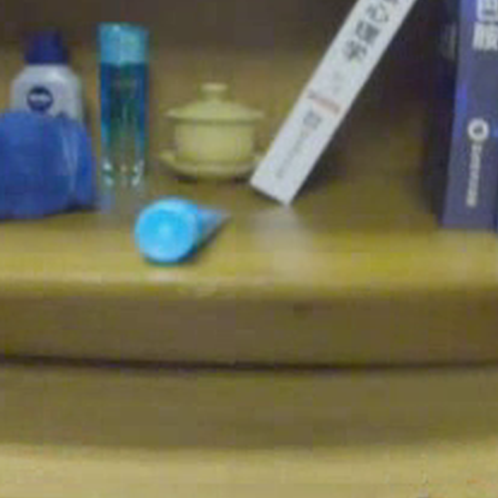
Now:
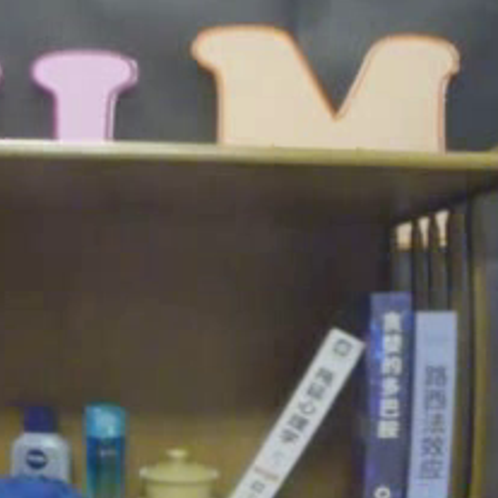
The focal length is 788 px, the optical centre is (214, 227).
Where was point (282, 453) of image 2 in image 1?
[345, 74]
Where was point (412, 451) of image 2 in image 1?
out of view
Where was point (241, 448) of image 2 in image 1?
[293, 78]
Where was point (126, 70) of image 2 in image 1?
out of view
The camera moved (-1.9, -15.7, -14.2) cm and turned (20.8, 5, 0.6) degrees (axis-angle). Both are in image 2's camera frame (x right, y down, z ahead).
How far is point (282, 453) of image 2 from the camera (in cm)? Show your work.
Match in image 1: (345, 74)
Lens distortion: too large to triangulate
Estimated depth ~ 68.9 cm
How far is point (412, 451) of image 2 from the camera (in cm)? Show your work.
Match in image 1: out of view, so can't triangulate
Estimated depth ~ 61.2 cm
